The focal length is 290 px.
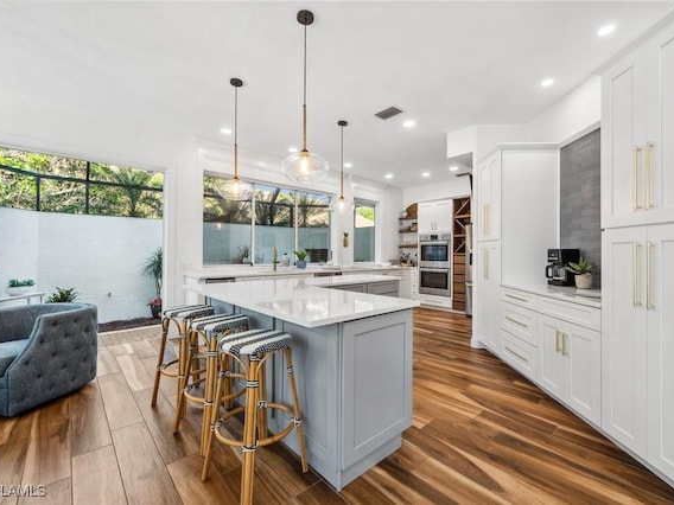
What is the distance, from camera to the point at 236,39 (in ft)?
7.53

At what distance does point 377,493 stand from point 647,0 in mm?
3476

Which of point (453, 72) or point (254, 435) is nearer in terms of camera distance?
point (254, 435)

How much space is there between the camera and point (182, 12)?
2040 millimetres

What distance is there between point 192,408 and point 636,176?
134 inches

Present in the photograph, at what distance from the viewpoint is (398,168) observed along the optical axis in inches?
234

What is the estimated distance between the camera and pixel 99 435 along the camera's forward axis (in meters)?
1.99

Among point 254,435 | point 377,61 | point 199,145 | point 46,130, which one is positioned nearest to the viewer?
point 254,435

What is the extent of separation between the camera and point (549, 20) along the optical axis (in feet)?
6.76

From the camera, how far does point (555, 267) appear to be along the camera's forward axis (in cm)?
280

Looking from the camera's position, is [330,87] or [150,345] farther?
[150,345]

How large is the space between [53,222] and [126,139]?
2367 mm

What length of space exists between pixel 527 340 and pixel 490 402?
716 millimetres

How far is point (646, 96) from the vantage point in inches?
62.8

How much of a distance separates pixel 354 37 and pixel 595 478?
3.22 metres

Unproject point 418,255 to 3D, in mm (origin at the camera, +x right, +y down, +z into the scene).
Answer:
(1929, 67, 6854)

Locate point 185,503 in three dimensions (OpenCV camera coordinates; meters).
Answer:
(-0.73, 1.21, 1.44)

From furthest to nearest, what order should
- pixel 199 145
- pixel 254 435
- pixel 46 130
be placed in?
pixel 199 145 → pixel 46 130 → pixel 254 435

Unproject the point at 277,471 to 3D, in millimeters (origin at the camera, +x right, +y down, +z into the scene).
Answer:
(-334, 1230, 1656)

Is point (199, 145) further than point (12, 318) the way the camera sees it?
Yes

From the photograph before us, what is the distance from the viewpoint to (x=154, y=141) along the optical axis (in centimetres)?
406

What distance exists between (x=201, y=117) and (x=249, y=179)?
1.43 metres

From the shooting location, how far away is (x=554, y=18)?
2038mm
